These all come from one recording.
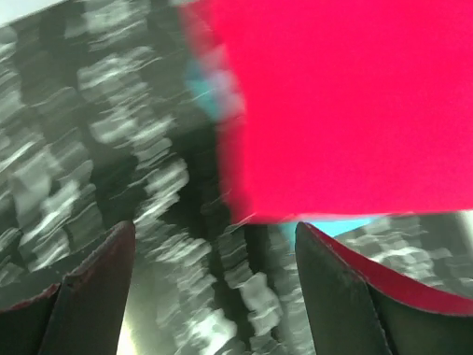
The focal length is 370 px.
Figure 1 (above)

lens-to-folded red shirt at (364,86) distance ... 12.4 inches
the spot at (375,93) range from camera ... 12.4 inches
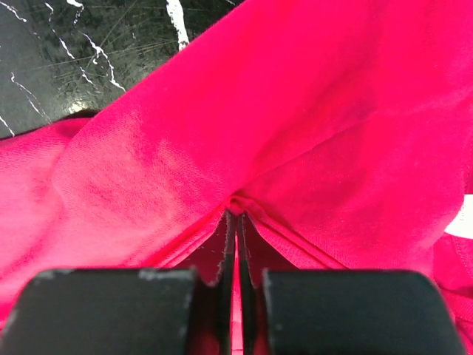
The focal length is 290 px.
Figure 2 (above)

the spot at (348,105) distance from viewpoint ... 4.4 inches
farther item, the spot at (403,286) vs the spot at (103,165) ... the spot at (103,165)
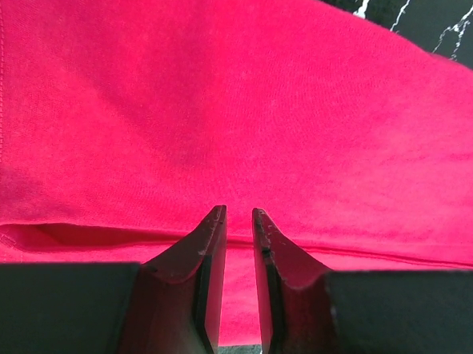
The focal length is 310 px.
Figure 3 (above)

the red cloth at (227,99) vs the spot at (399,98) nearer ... the red cloth at (227,99)
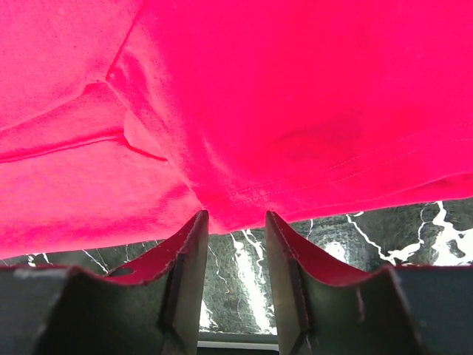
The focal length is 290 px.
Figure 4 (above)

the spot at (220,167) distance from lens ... 6.9 inches
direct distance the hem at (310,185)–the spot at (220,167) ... 2.1 inches
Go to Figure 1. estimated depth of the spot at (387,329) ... 2.8 inches
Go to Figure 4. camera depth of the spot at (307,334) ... 2.5 inches
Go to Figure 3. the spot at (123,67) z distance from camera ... 5.3 inches
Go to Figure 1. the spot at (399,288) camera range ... 3.2 inches
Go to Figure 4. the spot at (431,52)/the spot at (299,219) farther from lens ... the spot at (299,219)
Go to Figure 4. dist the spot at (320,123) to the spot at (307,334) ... 4.5 inches
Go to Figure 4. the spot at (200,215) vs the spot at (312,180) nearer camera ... the spot at (200,215)
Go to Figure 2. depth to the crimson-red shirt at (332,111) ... 4.5 inches
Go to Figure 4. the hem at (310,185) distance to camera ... 6.5 inches
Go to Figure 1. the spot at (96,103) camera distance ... 13.9 inches
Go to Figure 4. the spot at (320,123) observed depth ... 6.0 inches
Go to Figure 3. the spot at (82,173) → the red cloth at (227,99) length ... 3.1 inches
